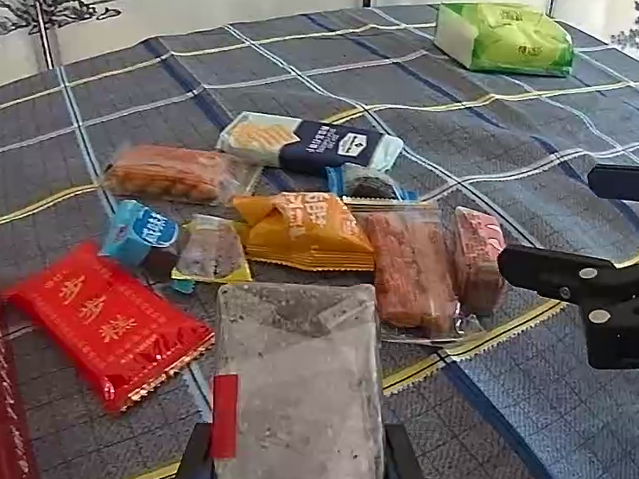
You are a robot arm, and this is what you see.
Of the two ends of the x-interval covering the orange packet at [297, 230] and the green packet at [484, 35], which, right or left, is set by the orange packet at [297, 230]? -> left
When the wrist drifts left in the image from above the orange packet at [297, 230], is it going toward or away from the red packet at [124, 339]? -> toward
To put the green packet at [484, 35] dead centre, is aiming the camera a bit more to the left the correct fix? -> no
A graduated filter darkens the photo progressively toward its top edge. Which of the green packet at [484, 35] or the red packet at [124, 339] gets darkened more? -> the green packet
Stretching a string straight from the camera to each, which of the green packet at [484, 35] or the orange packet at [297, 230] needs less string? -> the orange packet
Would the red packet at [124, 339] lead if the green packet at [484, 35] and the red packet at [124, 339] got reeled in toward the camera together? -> yes
